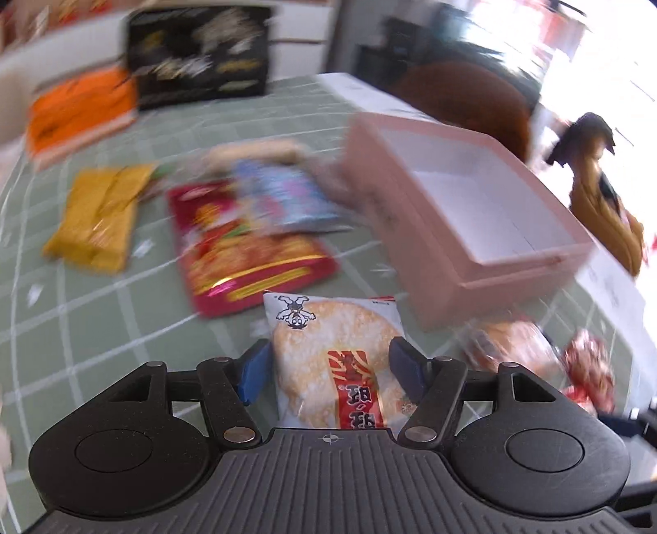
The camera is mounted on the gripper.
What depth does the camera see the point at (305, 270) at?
It's about 20.8 centimetres away.

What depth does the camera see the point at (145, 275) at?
Looks like 18.4 centimetres.

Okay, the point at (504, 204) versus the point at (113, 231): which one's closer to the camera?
Looks like the point at (113, 231).

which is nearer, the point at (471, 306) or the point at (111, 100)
That would be the point at (471, 306).

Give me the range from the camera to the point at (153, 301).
It's 17.3 centimetres away.

